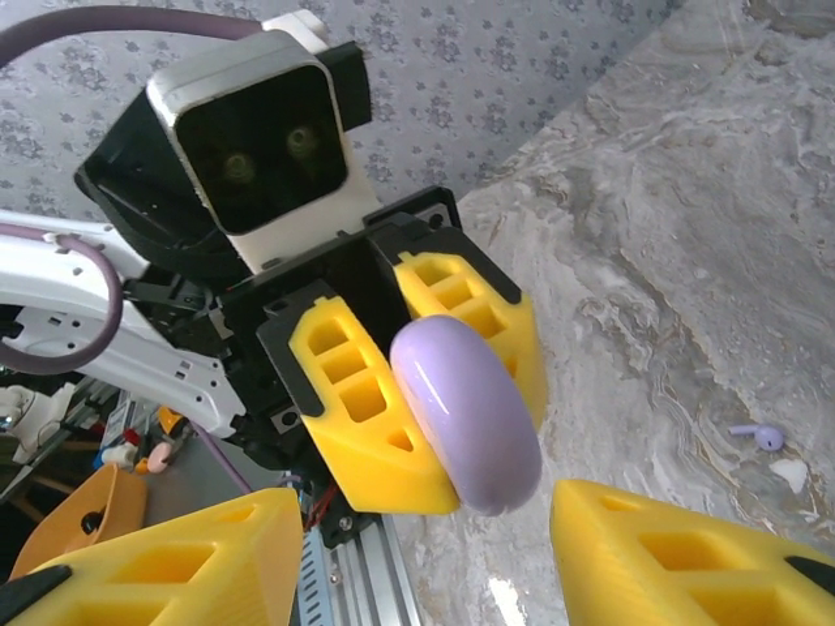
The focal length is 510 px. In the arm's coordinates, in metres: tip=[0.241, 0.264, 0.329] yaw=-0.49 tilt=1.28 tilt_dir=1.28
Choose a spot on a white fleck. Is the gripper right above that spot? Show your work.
White fleck: pixel (789, 476)
Where the gripper would land: below the picture
Error right in the picture ≈ 0.075 m
Error up in the picture ≈ 0.110 m
Picture right, in the arm's axes = (cos(yaw), sin(yaw)) = (cos(-0.49), sin(-0.49)) = (0.882, -0.471)
Picture up, in the arm's axes = (-sin(yaw), cos(yaw)) = (0.471, 0.882)
Move = error right × picture right + error up × picture up = 0.075 × (0.882, -0.471) + 0.110 × (0.471, 0.882) = (0.118, 0.062) m
New position = tip + move = (0.241, 0.264) + (0.118, 0.062) = (0.359, 0.326) m
Length of the move = √(0.118² + 0.062²) = 0.133 m
Lined up (within 0.02 m)? 0.133 ≥ 0.02, so no
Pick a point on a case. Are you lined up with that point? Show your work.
Case: pixel (463, 411)
Where the gripper would land: below the picture
Error right in the picture ≈ 0.008 m
Error up in the picture ≈ 0.019 m
Picture right, in the arm's axes = (cos(yaw), sin(yaw)) = (cos(-0.49), sin(-0.49)) = (0.882, -0.471)
Picture up, in the arm's axes = (-sin(yaw), cos(yaw)) = (0.471, 0.882)
Move = error right × picture right + error up × picture up = 0.008 × (0.882, -0.471) + 0.019 × (0.471, 0.882) = (0.016, 0.013) m
New position = tip + move = (0.241, 0.264) + (0.016, 0.013) = (0.257, 0.277) m
Length of the move = √(0.016² + 0.013²) = 0.021 m
Lined up (within 0.02 m)? 0.021 ≥ 0.02, so no
